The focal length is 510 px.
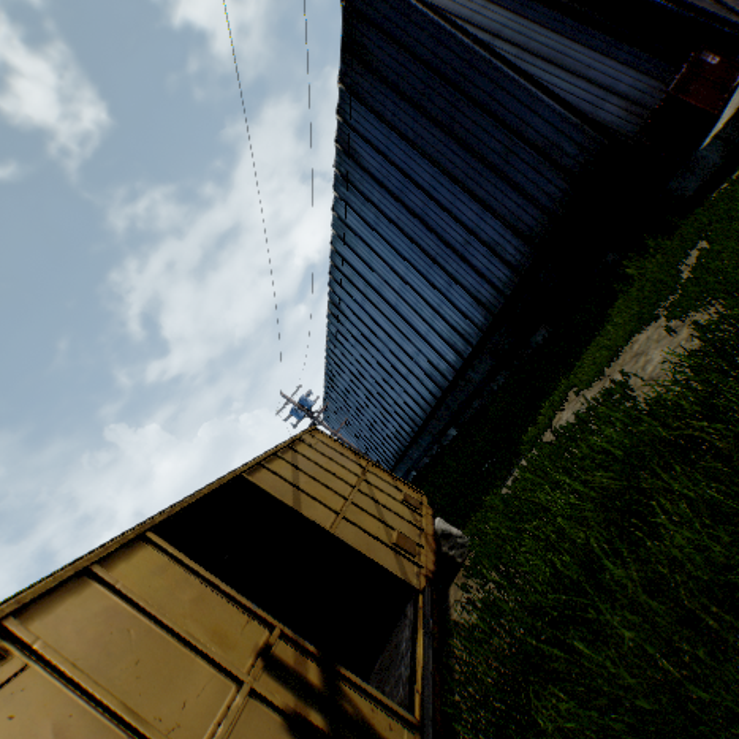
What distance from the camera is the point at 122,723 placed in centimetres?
319

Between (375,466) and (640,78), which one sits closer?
(375,466)

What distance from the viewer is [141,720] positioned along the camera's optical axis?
3237 mm

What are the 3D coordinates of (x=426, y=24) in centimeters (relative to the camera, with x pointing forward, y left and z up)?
(1354, -157, 963)

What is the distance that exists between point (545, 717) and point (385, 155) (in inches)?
721

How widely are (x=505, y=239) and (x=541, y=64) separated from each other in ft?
17.0

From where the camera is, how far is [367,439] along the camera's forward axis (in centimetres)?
4726

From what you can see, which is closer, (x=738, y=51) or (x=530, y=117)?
(x=530, y=117)

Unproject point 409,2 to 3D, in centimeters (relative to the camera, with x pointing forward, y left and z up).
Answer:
(1334, -107, 1014)

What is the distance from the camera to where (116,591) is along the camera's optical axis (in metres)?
4.11

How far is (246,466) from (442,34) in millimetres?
12634

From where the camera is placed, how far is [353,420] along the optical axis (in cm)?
4739

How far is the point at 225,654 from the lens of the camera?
13.8 ft

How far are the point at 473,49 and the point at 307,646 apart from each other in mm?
13922

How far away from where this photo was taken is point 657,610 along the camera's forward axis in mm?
3303

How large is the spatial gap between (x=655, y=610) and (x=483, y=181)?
1461cm

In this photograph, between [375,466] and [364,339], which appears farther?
[364,339]

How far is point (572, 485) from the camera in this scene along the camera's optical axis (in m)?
5.69

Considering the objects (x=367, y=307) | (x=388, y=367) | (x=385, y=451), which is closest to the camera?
(x=367, y=307)

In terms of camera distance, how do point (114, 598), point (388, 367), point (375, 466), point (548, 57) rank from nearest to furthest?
point (114, 598)
point (375, 466)
point (548, 57)
point (388, 367)

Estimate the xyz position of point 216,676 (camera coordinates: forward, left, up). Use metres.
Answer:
(3.95, 1.17, -2.31)

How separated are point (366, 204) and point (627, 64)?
36.1ft

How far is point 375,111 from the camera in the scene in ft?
57.3
